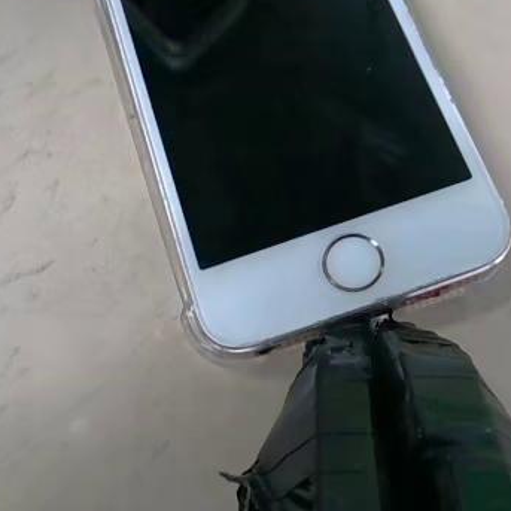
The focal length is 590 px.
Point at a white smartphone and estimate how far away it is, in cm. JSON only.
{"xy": [324, 192], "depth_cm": 10.4}
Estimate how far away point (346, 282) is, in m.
0.099
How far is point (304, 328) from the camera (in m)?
0.097
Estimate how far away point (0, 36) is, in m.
0.132
